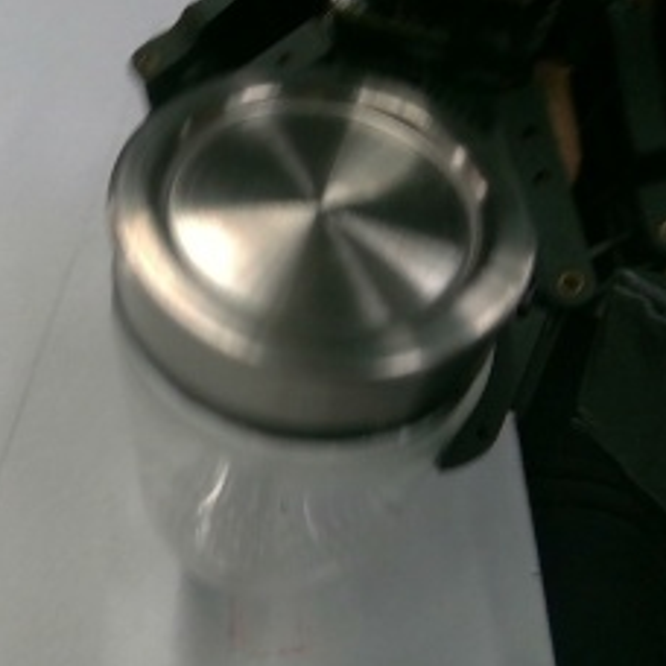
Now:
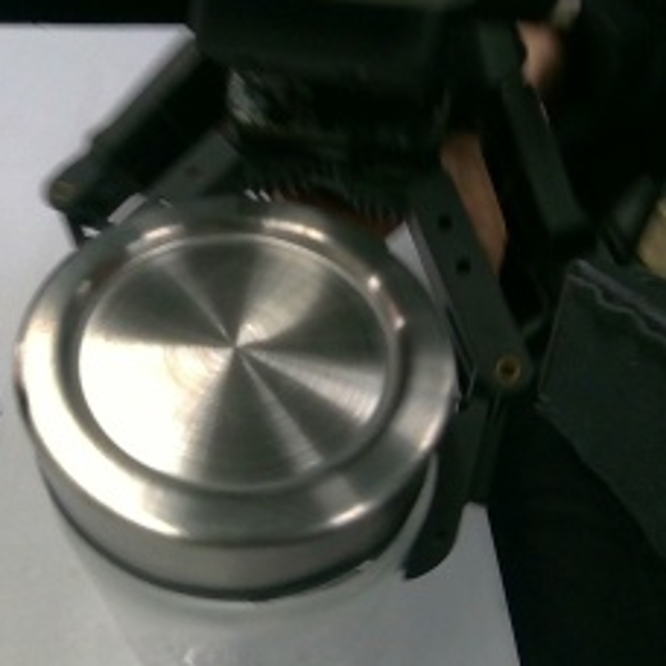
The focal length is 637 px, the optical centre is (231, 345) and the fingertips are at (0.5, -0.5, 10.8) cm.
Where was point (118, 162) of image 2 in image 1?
[206, 39]
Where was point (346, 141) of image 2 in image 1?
[445, 37]
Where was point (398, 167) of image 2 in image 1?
[492, 74]
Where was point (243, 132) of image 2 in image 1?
[339, 19]
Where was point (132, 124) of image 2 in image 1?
out of view
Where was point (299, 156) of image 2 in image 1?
[392, 53]
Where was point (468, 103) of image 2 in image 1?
[568, 22]
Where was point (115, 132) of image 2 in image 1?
[207, 5]
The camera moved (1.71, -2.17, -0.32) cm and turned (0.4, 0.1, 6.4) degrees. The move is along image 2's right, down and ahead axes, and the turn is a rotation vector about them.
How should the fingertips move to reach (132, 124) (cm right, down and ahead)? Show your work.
Same point in image 1: out of view, so can't triangulate
Depth ≈ 14.5 cm
Right of the camera = (x - centre x) × depth / focal length = (132 - 231) × 14.5 / 637 = -2.3 cm
Down from the camera = (y - centre y) × depth / focal length = (124 - 345) × 14.5 / 637 = -5.0 cm
From the fingertips = (right, down, depth) - fingertips = (-2.3, -5.0, 14.5) - (0.5, -0.5, 10.8) = (-2.8, -4.5, 3.7) cm
Would closing now pinch that exact spot? no
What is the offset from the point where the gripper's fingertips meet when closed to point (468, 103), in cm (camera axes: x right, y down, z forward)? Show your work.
Same point in image 1: (568, 22)
Lens distortion: small
With the camera's turn undone = (568, 22) rotated by (-0.4, -0.1, -6.4) degrees = (528, -7)
Shift in y = -7 - 103 = -110 px
Pixels from centre = -7 - 345 = -352 px
Depth = (focal length × move down - pixels from centre × move ahead) / shift = (637 × (-2.17) - (-352) × (-0.32)) / (-110) = (-1382.29 - 112.64) / (-110) = -1494.93 / (-110) = 13.6 cm
Right of the camera = (x - centre x) × depth / focal length = (468 - 231) × 13.6 / 637 = 5.1 cm
Down from the camera = (y - centre y) × depth / focal length = (103 - 345) × 13.6 / 637 = -5.2 cm
From the fingertips = (right, down, depth) - fingertips = (5.1, -5.2, 13.6) - (0.5, -0.5, 10.8) = (4.6, -4.7, 2.8) cm
Would closing now pinch that exact spot? no
